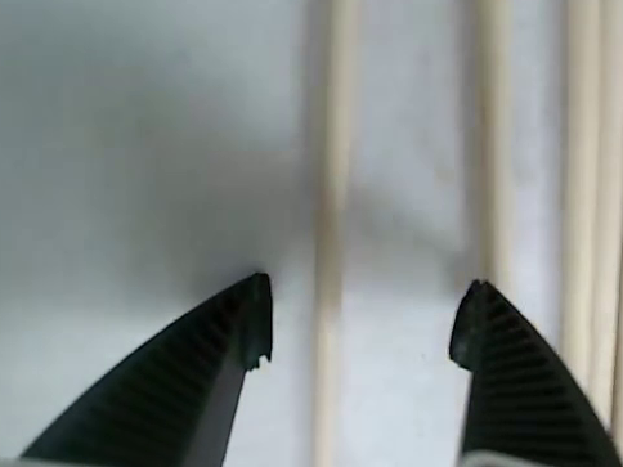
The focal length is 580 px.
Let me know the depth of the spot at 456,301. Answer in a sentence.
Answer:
The distance between the lens and the spot at 456,301 is 14.3 cm.
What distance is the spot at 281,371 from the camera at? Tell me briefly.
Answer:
The spot at 281,371 sits 14.0 cm from the camera.
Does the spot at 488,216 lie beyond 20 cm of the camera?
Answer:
Nope.
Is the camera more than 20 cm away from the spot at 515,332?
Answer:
Nope.
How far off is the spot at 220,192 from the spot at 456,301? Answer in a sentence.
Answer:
The actual distance between the spot at 456,301 and the spot at 220,192 is close to 6.3 cm.
